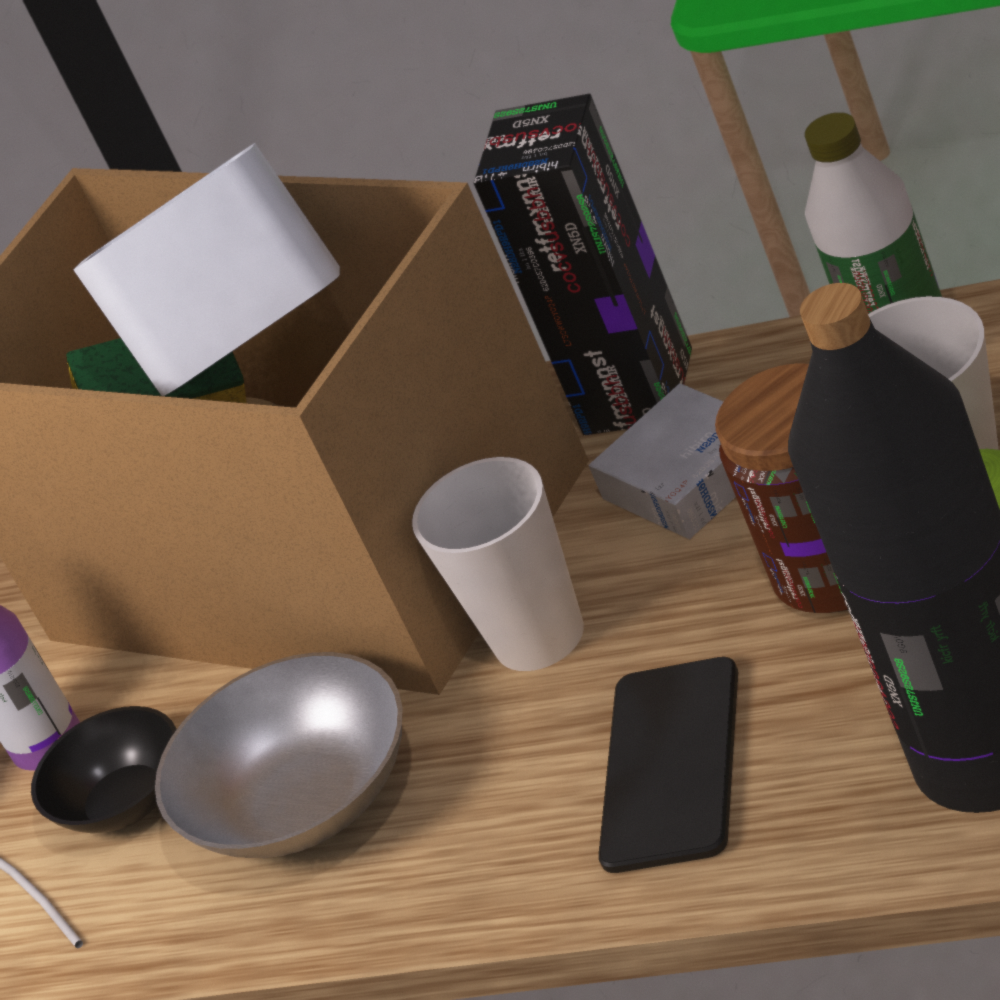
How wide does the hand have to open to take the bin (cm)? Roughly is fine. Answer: ~9 cm
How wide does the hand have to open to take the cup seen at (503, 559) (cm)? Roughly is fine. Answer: ~7 cm
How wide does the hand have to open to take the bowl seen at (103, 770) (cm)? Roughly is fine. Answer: ~7 cm
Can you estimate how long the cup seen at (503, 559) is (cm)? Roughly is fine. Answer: ~12 cm
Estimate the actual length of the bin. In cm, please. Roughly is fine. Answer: ~13 cm
